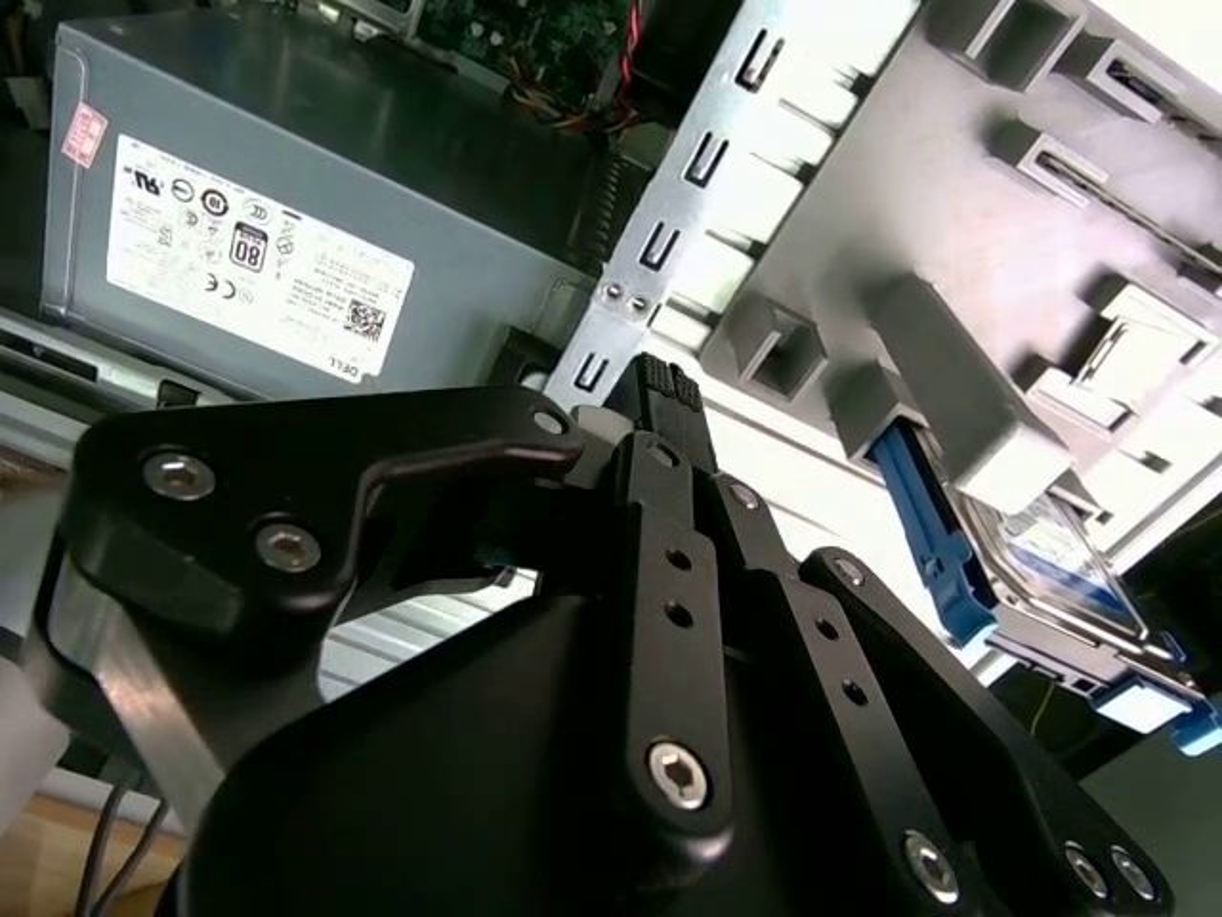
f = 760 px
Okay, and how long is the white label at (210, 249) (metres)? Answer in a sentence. The estimated length of the white label at (210, 249) is 0.077 metres.
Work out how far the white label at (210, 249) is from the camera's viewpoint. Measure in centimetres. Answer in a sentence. Looking through the camera, the white label at (210, 249) is about 20.0 centimetres away.
